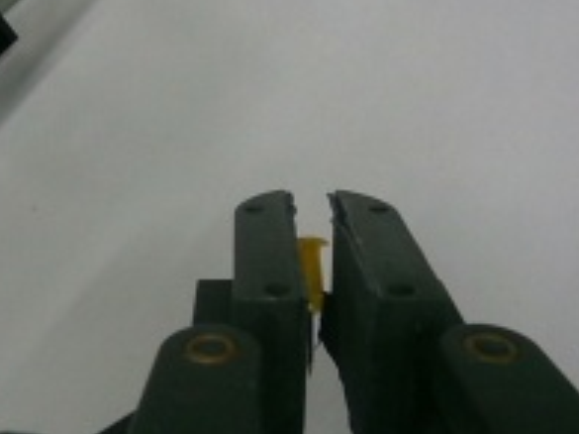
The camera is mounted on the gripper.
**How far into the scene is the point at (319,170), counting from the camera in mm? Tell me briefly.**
Approximately 152 mm.

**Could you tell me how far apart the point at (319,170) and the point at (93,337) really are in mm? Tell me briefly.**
My estimate is 63 mm.

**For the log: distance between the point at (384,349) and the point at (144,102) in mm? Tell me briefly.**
Around 102 mm, point to point.

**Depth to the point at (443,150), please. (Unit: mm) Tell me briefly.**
154 mm.

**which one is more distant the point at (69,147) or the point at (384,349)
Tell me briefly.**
The point at (69,147) is farther.

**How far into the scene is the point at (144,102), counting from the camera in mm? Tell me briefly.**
156 mm, roughly.

